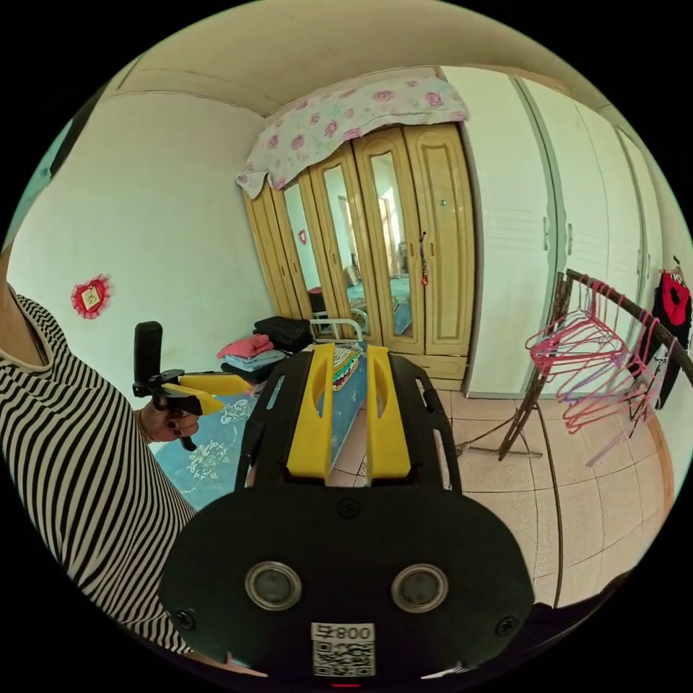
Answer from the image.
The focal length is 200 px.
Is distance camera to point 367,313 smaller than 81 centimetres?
No.
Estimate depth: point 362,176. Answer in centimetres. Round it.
135
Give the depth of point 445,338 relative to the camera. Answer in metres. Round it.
1.87
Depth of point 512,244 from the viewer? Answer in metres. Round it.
1.12
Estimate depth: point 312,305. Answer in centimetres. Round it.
223
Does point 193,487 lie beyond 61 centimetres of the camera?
Yes.
